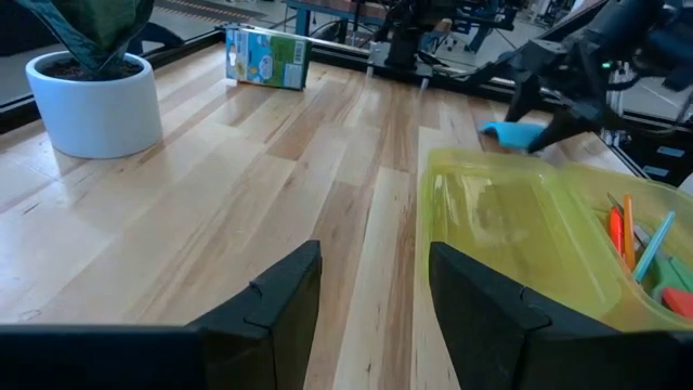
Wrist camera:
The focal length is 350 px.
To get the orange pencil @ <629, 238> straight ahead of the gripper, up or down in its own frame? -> Down
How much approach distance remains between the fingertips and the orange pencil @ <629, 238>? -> 204 millimeters
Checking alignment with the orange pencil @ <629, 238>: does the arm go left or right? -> Right
